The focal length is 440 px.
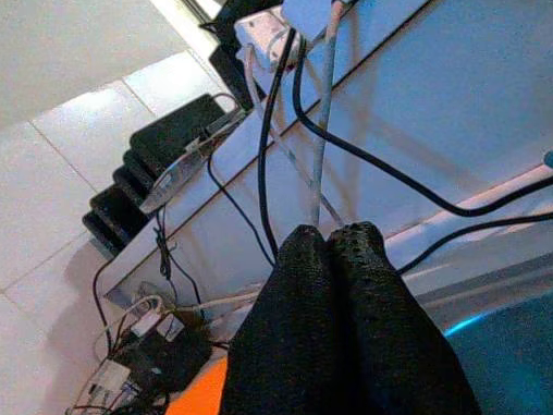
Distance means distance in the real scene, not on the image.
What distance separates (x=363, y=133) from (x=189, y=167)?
0.681 feet

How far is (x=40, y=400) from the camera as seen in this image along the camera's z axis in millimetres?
782

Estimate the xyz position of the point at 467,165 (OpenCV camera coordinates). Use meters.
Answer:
(0.160, -0.036, 0.359)

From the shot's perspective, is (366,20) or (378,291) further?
(366,20)

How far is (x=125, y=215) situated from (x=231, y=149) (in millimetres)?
410

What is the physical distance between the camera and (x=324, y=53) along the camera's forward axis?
336 mm

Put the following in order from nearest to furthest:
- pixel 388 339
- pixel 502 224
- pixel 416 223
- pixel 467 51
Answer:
pixel 388 339
pixel 467 51
pixel 502 224
pixel 416 223

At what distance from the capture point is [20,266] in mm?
850

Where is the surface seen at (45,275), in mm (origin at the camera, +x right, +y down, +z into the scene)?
(-451, 132, 867)

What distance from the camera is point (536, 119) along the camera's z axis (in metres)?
0.311

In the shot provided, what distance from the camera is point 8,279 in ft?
2.730

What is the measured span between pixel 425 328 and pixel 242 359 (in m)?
0.027

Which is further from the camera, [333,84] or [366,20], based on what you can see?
[333,84]

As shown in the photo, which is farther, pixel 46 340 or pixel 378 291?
pixel 46 340

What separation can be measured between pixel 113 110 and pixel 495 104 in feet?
3.220

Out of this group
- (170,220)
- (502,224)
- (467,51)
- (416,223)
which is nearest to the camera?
(467,51)

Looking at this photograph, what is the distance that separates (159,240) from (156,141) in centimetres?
15.8

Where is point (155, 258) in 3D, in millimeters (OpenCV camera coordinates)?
(-200, 84, 728)

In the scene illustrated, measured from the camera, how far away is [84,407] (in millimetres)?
797

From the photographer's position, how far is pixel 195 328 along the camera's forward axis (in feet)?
2.463

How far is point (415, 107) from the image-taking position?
35.2 centimetres

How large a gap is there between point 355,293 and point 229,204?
1.568ft

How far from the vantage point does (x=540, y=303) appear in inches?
11.77
